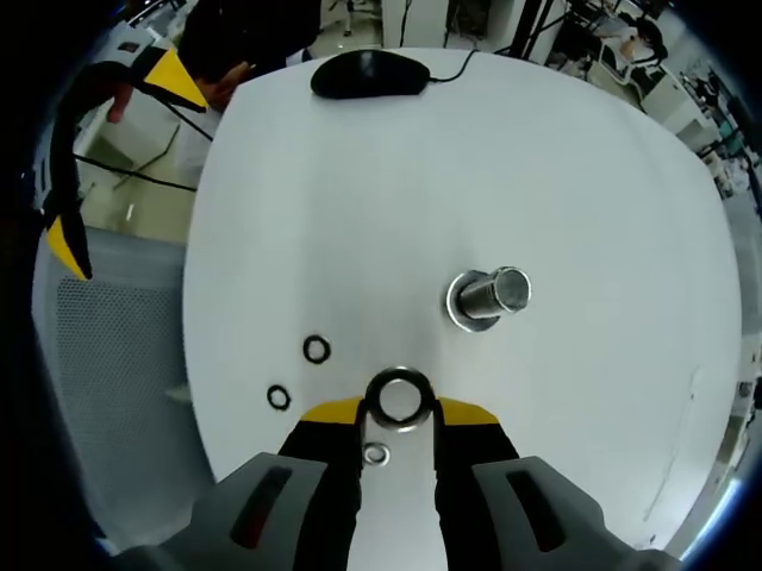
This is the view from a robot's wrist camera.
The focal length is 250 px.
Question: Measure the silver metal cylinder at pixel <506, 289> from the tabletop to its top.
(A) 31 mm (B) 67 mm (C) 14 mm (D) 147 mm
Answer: (B) 67 mm

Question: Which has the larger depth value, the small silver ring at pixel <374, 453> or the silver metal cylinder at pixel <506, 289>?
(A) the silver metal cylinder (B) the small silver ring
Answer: (B) the small silver ring

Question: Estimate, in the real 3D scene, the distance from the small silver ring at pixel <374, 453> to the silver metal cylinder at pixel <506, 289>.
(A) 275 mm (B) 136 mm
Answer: (B) 136 mm

